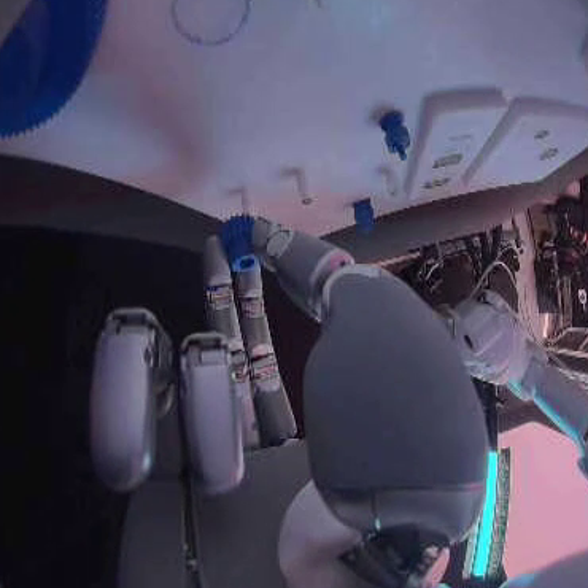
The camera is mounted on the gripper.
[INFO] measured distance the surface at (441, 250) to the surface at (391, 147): 133.8 cm
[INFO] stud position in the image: (394, 132)
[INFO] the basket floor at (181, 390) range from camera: no basket floor visible
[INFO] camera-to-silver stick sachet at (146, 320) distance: not visible
